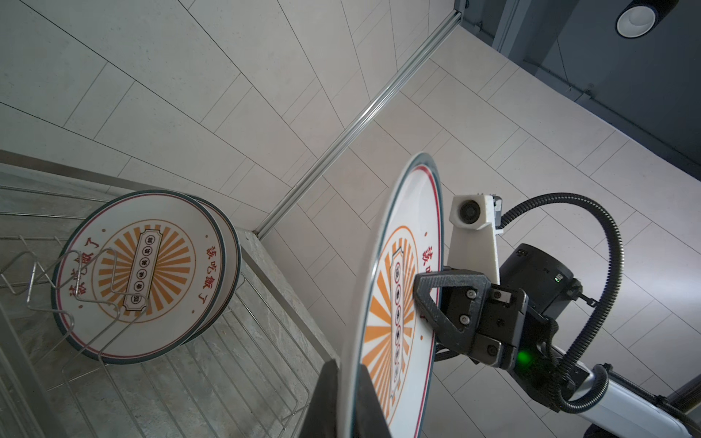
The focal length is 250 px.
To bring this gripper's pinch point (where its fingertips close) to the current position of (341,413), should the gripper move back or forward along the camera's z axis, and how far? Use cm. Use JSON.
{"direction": "back", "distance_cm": 2.8}

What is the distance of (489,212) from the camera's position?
0.757 feet

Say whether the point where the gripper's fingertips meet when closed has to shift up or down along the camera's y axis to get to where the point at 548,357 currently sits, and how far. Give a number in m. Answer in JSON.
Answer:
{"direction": "down", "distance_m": 0.072}

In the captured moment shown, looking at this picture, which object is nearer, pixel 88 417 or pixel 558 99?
pixel 88 417

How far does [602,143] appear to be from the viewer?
2.074 feet

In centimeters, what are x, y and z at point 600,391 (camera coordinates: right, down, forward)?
(29.3, 16.4, 27.1)

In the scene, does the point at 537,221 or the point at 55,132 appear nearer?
the point at 55,132

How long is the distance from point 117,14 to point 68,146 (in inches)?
8.19

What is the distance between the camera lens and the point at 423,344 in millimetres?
202

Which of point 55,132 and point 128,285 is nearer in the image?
point 128,285

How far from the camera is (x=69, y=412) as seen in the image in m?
0.226

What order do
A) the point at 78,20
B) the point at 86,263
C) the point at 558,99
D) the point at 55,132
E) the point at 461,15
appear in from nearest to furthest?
1. the point at 86,263
2. the point at 78,20
3. the point at 55,132
4. the point at 558,99
5. the point at 461,15

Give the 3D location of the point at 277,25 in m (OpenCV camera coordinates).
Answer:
(-0.119, -0.378, 0.475)

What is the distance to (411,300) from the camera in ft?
0.594

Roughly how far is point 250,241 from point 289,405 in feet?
1.559

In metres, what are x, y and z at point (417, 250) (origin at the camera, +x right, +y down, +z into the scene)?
(0.058, 0.012, 0.181)

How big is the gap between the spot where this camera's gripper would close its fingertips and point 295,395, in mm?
445

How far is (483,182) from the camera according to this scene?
71.1 cm

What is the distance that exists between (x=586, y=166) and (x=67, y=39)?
105.4 centimetres

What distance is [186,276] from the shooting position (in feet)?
0.936

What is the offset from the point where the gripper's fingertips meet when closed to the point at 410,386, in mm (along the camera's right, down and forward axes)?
(56, 58, 92)

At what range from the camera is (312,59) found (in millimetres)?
573

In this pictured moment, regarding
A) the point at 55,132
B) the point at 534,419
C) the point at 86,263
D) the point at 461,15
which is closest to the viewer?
the point at 86,263

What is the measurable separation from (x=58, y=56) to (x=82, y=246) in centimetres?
25.6

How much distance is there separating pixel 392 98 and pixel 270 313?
0.737 m

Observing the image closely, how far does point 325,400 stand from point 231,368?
0.399 meters

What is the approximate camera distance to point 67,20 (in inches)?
12.34
